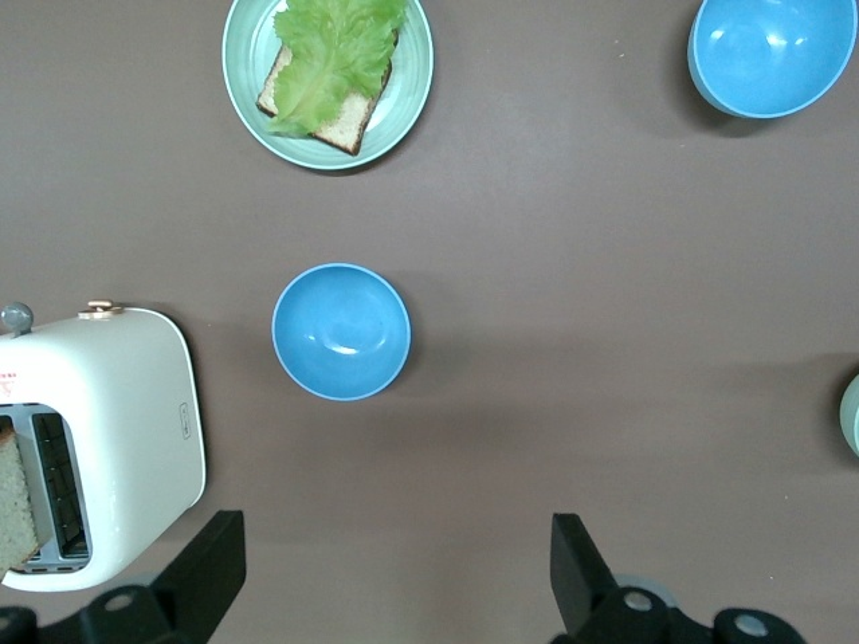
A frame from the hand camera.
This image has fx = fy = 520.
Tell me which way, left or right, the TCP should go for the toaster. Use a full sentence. From the hand's current position, the toaster is to the left.
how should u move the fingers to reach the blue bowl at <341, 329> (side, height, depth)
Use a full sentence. The three-part move needed to put the fingertips on the blue bowl at <341, 329> is 8.6 cm left, 2.7 cm up and 38.2 cm forward.
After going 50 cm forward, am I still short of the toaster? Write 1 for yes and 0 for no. 0
